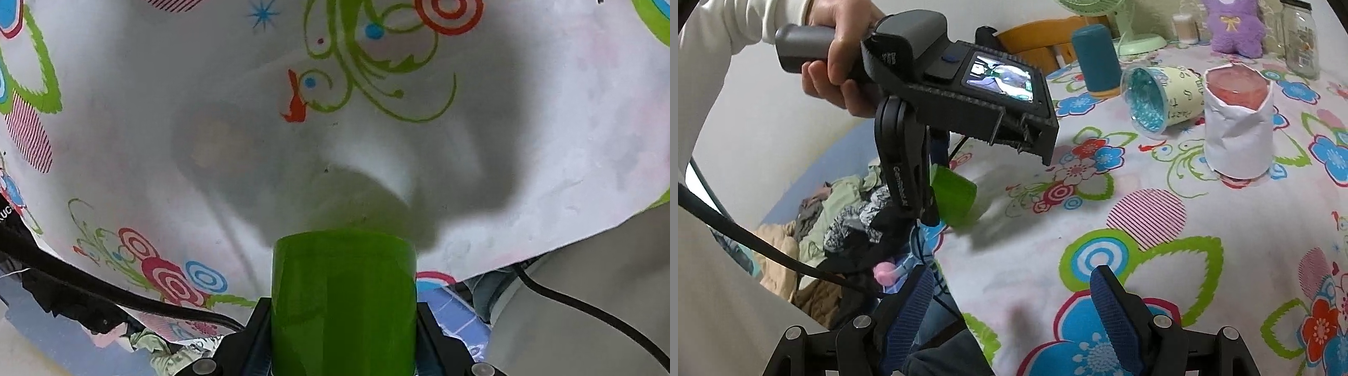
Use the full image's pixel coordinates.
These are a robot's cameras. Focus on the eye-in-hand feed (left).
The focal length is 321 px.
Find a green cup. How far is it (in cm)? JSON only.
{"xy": [342, 309], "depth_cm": 8.6}
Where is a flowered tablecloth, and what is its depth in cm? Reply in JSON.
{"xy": [233, 111], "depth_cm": 9.6}
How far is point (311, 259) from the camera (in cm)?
9.2
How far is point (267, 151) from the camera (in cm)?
10.5
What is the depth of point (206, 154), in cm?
11.0
